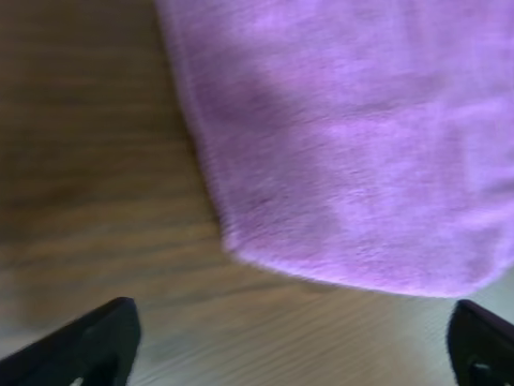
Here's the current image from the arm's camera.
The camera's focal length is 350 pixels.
**Question:** Starting from the current fingertip position, how should the arm move in the gripper frame to reach the purple cloth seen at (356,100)? No need to be exact.
**Answer:** right 4 centimetres / up 3 centimetres / forward 14 centimetres

